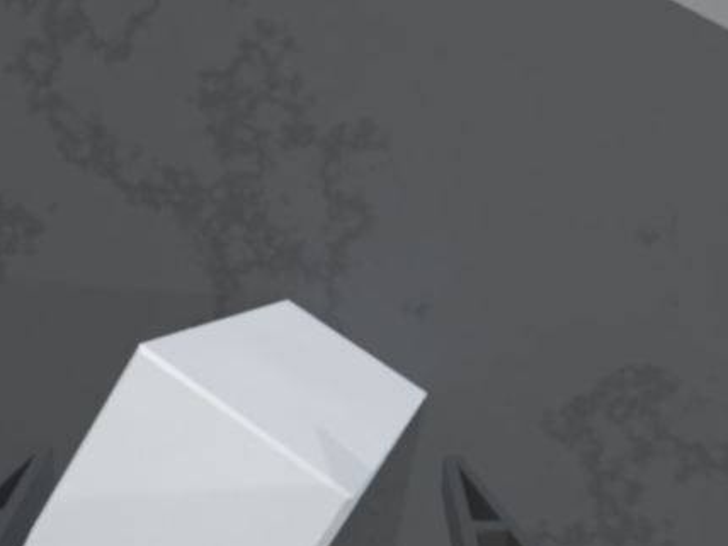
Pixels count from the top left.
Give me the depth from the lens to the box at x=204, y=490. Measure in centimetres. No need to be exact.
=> About 14 centimetres from the camera.
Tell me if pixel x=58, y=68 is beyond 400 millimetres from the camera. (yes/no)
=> no
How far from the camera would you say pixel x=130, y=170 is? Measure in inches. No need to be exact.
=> 9 inches or so.
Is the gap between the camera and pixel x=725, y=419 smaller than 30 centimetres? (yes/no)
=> yes
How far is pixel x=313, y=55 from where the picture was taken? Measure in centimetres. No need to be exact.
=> The depth is 22 centimetres.
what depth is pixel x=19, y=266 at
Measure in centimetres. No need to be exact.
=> 24 centimetres from the camera.
